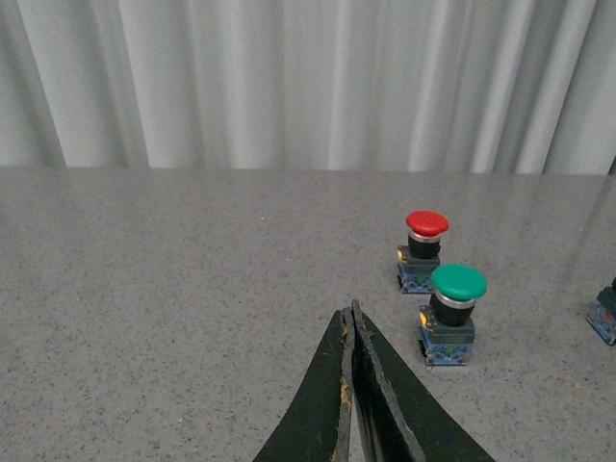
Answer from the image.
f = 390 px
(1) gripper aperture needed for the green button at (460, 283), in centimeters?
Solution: About 3.7 centimeters, judging by the image.
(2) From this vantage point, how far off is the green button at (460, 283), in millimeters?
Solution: That's 269 millimeters.
